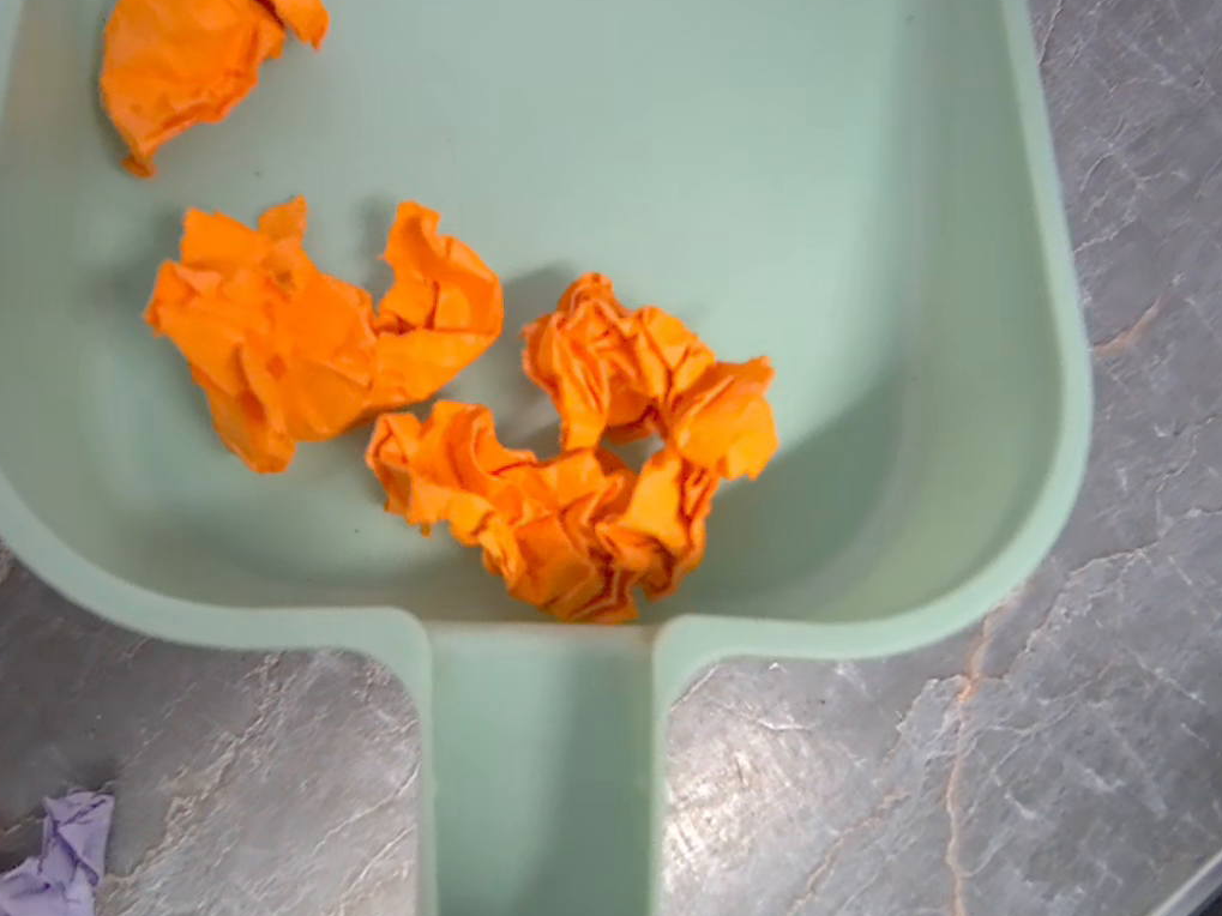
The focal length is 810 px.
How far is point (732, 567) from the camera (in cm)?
12.3
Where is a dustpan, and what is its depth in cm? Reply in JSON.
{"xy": [783, 133], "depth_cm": 13.2}
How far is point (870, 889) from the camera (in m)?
0.231
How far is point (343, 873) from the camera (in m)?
0.208
